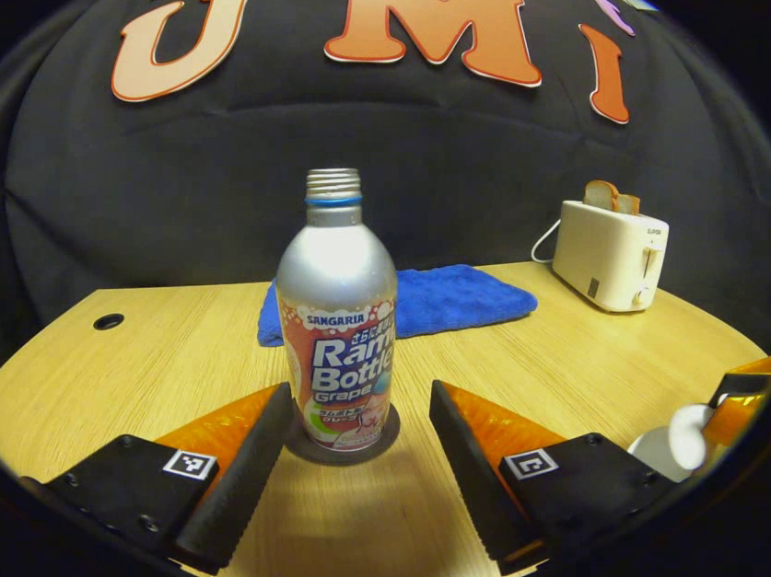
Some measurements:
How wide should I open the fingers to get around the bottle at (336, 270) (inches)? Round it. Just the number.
2

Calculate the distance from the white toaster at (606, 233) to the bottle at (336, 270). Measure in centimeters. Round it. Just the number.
45

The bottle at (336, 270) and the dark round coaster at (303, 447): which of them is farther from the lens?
dark round coaster

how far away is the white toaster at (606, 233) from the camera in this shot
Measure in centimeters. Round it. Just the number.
32

